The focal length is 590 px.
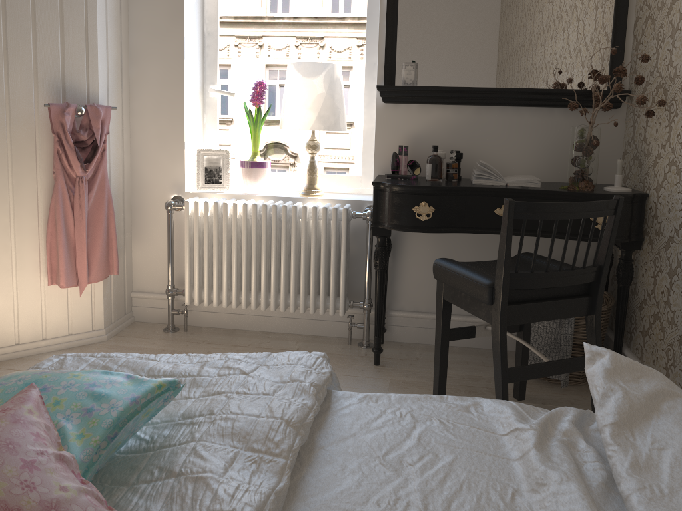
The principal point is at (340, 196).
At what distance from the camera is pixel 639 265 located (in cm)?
240

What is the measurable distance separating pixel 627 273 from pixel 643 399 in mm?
1486

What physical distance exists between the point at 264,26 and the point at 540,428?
2.50 metres

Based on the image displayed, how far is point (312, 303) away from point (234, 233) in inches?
19.4

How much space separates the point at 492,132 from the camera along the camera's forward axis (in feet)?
8.95

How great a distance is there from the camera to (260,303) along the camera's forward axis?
2.86m

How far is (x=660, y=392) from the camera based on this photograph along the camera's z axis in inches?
41.9

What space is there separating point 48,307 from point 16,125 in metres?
0.82

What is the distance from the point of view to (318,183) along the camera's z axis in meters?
3.12

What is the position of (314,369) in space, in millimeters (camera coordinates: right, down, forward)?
(-58, 370, 1254)

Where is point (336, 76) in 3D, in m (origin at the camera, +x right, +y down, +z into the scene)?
(-0.02, -0.58, 2.81)

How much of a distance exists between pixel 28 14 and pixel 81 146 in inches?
23.0

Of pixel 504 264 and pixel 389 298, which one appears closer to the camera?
pixel 504 264

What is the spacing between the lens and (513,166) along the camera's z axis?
2736 mm

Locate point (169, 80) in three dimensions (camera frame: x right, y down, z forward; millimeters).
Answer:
(-849, -576, 2908)

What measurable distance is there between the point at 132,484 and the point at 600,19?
8.39ft

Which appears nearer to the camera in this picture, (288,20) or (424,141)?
(424,141)

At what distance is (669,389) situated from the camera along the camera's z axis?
107 cm

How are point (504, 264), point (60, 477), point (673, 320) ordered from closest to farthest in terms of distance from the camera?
1. point (60, 477)
2. point (504, 264)
3. point (673, 320)

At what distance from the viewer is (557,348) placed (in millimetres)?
2424

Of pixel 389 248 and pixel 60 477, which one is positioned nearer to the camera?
pixel 60 477

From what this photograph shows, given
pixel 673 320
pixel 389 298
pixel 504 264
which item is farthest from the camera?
pixel 389 298

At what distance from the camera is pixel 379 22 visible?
2737 mm
